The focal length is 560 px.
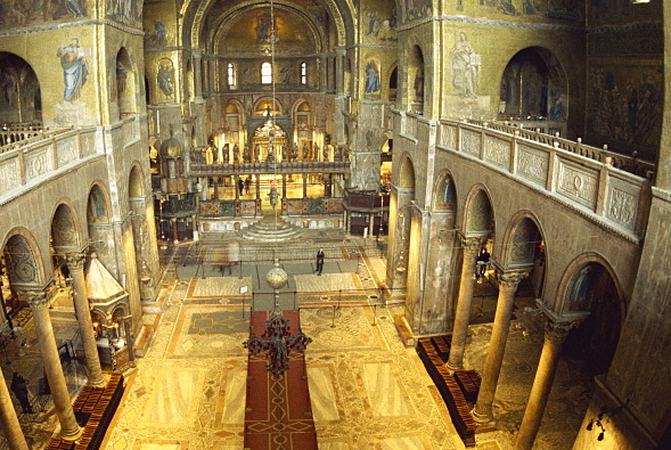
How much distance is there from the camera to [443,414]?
577 inches

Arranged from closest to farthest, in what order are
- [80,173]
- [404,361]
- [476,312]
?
[80,173] → [404,361] → [476,312]

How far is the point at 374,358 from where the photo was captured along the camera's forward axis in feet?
55.9

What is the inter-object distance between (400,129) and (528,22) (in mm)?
5180

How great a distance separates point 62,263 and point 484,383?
10939 millimetres

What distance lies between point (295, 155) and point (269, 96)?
479 cm

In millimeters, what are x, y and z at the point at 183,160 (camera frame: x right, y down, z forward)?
(-8195, -3508, 28975)

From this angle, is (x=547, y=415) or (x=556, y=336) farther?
(x=547, y=415)

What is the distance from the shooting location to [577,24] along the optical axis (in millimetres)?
16681

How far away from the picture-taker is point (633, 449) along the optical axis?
28.5 feet

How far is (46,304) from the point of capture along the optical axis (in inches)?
455

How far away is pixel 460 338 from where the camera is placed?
16.2 meters

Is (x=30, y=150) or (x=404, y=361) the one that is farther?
(x=404, y=361)

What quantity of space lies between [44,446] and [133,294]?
5413 mm

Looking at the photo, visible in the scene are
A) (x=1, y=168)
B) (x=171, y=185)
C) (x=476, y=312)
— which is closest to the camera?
(x=1, y=168)

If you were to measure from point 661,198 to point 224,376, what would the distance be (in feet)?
37.5

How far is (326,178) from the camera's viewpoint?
34.2 meters

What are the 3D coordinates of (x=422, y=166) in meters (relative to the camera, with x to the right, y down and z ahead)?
(2.53, -1.80, 17.24)

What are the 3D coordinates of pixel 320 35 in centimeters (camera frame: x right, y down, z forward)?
(-108, -1304, 3747)

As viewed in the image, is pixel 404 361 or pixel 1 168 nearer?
pixel 1 168

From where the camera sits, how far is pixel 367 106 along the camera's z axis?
93.4 feet

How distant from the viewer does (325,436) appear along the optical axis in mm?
13482

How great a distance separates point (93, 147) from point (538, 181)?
1089cm
